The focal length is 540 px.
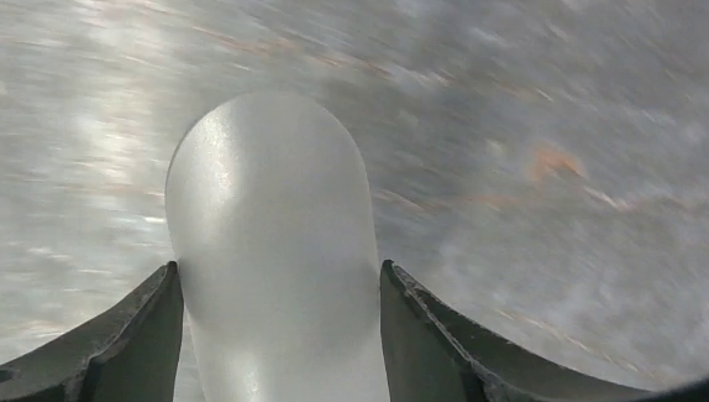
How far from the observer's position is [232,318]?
0.466 ft

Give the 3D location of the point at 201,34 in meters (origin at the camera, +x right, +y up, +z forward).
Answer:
(-0.054, 0.059, 0.184)

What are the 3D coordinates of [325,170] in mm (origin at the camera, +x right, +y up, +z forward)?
(-8, 8, 143)

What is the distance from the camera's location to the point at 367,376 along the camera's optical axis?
0.16m

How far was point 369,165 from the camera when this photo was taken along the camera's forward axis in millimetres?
201

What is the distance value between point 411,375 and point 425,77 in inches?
4.44

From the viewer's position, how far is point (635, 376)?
23.1cm

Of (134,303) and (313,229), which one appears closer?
(134,303)

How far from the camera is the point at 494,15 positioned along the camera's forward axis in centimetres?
18.3

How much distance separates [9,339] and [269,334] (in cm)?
16.5

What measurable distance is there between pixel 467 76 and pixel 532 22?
1.01 inches

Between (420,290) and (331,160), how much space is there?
4.3cm

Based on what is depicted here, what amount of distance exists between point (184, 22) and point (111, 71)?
3.3cm

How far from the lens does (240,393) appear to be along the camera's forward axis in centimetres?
14.6

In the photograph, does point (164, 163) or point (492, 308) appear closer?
point (164, 163)

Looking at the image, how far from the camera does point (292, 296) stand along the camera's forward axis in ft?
0.47

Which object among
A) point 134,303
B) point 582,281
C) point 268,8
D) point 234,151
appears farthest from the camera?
point 582,281

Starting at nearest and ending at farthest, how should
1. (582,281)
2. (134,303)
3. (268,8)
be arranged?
(134,303) → (268,8) → (582,281)

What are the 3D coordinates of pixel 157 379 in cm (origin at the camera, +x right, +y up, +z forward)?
(-4.1, -3.8, 10.7)

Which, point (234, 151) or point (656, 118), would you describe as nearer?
point (234, 151)

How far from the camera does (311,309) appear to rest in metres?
0.14

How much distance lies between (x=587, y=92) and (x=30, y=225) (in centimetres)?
22.0

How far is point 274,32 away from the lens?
0.605ft
